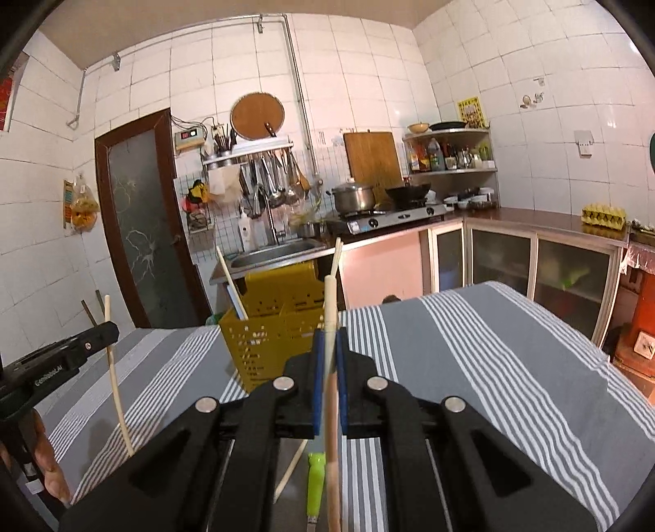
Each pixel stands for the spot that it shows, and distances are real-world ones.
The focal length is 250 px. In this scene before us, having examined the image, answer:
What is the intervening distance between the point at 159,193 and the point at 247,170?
2.103ft

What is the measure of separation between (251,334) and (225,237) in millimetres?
1429

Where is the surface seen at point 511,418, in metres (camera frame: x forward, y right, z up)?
(0.188, 0.206, -0.168)

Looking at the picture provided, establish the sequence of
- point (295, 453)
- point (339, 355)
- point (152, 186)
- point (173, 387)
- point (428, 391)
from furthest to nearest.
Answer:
point (152, 186) > point (173, 387) > point (428, 391) > point (295, 453) > point (339, 355)

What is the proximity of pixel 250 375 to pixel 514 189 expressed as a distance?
6.820 ft

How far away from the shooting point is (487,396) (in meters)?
0.234

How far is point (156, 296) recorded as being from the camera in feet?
4.938

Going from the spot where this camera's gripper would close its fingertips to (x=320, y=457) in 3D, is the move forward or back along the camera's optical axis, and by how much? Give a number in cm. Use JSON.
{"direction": "forward", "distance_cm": 8.0}

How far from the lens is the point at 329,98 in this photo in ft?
5.195

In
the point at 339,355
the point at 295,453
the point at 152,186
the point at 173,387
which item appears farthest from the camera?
the point at 152,186

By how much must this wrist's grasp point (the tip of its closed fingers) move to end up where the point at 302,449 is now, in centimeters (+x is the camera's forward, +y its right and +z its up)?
(10.0, -3.0, -16.8)

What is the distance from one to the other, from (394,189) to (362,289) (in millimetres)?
684

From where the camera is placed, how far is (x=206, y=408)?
6.3 centimetres

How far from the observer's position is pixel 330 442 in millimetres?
98

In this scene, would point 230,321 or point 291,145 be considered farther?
point 291,145

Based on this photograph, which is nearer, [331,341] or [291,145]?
[331,341]

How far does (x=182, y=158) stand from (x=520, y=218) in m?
2.177

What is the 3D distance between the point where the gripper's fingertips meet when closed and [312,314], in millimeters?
166

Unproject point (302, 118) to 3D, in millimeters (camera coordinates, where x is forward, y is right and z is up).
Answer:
(1558, -181, 1061)

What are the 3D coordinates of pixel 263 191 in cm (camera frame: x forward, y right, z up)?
(149.5, -40.6, 48.1)

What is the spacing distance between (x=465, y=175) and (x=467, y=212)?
50.3 cm

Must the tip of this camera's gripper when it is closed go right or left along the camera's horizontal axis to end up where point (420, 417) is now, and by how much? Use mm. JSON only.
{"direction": "right", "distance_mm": 26}

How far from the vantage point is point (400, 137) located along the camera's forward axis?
1.842m

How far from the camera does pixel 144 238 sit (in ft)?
4.579

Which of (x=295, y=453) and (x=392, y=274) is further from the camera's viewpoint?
(x=392, y=274)

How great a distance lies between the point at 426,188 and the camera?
1.496 metres

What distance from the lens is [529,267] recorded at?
1074 mm
